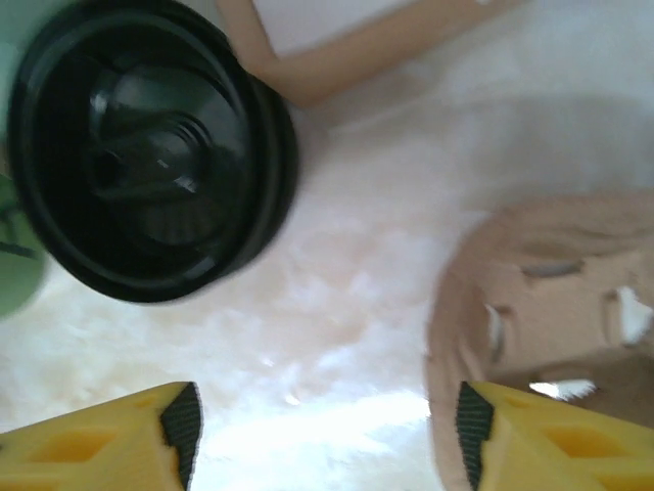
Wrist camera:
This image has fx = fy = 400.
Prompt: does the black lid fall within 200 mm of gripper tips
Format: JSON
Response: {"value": true}

